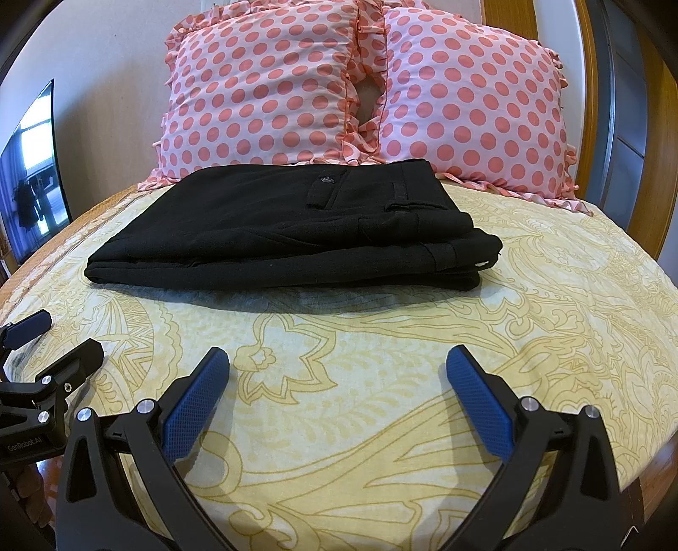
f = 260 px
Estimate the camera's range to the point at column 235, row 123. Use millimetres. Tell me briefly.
Around 385 mm.

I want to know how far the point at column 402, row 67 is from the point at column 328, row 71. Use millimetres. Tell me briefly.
Somewhere around 132 mm.

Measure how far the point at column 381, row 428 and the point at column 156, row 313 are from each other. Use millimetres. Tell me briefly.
144 mm or so.

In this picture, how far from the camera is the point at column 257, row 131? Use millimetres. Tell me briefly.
The camera is 387 mm from the point at column 257, row 131.

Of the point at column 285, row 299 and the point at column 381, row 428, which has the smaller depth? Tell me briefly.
Should be the point at column 381, row 428.

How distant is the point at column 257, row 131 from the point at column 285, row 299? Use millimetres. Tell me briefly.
I'd say 373 mm.

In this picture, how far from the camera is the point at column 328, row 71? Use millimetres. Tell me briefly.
About 360 mm.

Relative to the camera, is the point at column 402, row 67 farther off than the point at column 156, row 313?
yes

